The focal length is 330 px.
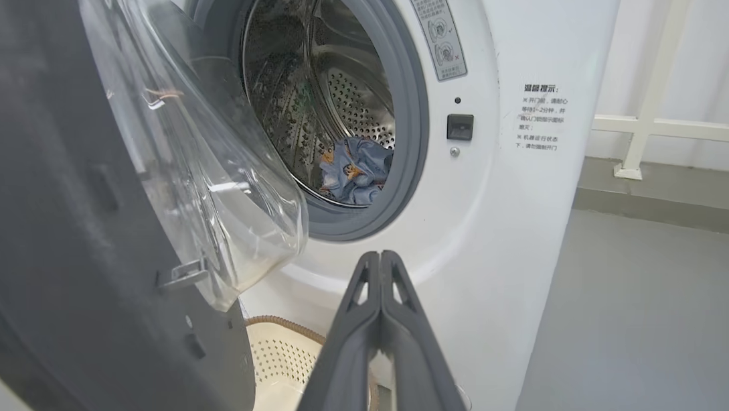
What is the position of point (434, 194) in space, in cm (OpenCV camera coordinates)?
(6.6, -1.1, 31.4)

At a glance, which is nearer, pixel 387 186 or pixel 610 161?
pixel 387 186

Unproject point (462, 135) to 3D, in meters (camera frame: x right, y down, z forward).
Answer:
(0.080, -0.057, 0.269)

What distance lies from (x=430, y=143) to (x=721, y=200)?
2.543ft

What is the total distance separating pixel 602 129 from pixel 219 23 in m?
0.755

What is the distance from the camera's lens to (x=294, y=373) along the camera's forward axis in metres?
0.555

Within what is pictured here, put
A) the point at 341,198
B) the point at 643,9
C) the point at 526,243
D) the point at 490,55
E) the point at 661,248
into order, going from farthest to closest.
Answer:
the point at 661,248, the point at 643,9, the point at 341,198, the point at 526,243, the point at 490,55

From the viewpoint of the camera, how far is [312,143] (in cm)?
55.2

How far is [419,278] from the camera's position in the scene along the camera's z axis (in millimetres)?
357

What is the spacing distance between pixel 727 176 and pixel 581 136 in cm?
78.5

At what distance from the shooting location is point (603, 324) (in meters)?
0.557

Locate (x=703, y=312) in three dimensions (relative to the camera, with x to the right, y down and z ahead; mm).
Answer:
(598, 188, 549)

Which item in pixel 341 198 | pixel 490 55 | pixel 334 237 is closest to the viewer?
pixel 490 55

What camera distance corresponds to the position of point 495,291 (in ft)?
0.998

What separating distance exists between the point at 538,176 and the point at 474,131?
0.059 meters

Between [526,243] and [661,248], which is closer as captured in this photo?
[526,243]

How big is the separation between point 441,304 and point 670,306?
0.521 meters

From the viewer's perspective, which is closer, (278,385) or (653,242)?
(278,385)

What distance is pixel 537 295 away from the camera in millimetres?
284

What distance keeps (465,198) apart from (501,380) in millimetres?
218

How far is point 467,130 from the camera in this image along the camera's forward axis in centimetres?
26.4

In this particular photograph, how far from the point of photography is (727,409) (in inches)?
16.49

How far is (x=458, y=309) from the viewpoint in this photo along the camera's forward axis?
1.116 ft
